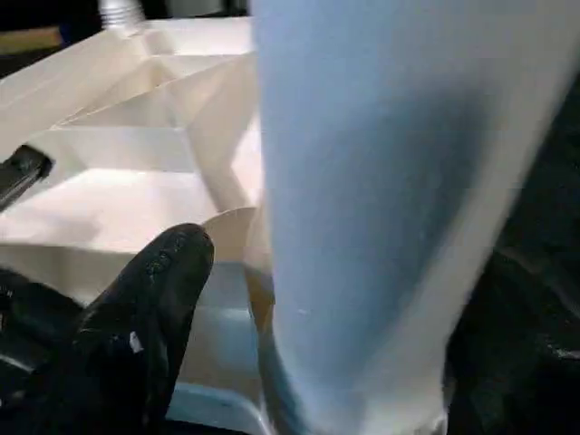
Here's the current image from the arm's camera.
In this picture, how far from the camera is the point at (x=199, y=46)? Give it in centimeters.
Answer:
42.2 centimeters.
